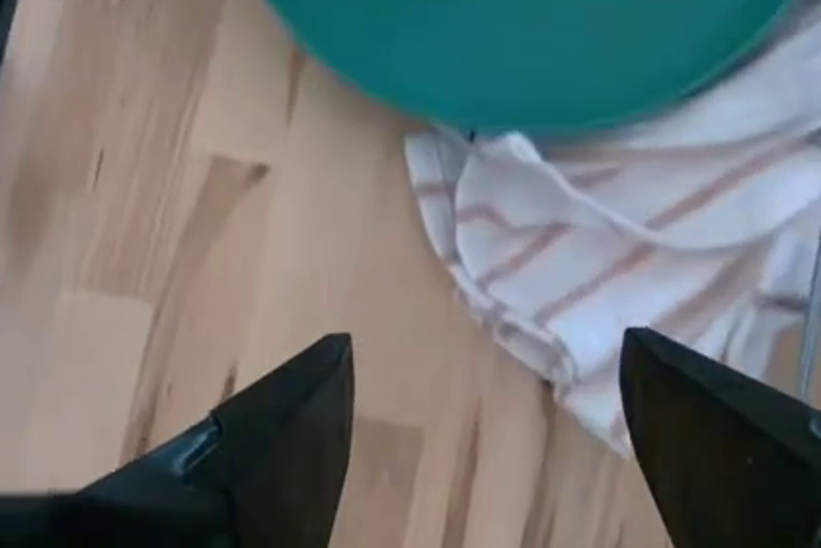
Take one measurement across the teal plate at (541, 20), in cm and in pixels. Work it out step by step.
Actual span ≈ 19.5 cm
Opposite edges: (285, 21), (775, 21)
Apparent span = 775 − 285 = 490 px
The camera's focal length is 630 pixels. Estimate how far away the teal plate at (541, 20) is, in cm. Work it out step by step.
Distance from the camera = focal length × actual span / apparent span = 630 × 19.5 / 490 = 25.1 cm
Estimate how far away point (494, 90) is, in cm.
26.1
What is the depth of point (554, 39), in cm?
26.9
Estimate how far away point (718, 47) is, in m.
0.248
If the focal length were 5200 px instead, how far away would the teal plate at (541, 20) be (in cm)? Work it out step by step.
Distance from the camera = focal length × actual span / apparent span = 5200 × 19.5 / 490 = 206.9 cm
